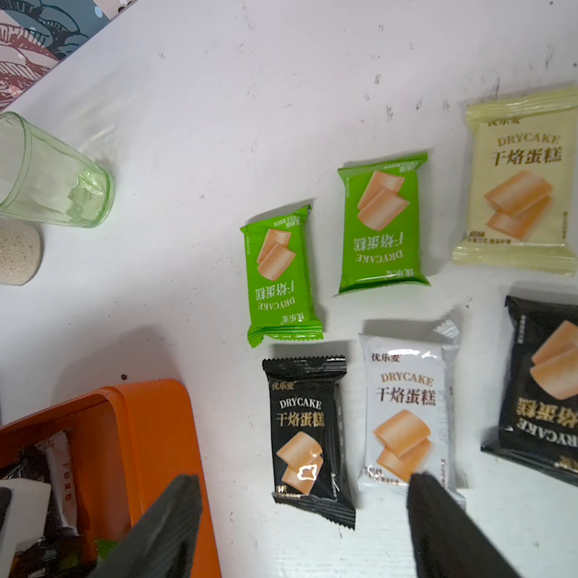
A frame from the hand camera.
Relative to the fingertips, the closer of the black cookie packet at (560, 413) and the pale yellow packet at (525, 128) is the black cookie packet.
The side of the gripper that the orange tray at (131, 426) is on is the left.
Compared with the jaws, the green cookie packet at (283, 316) is off to the left.
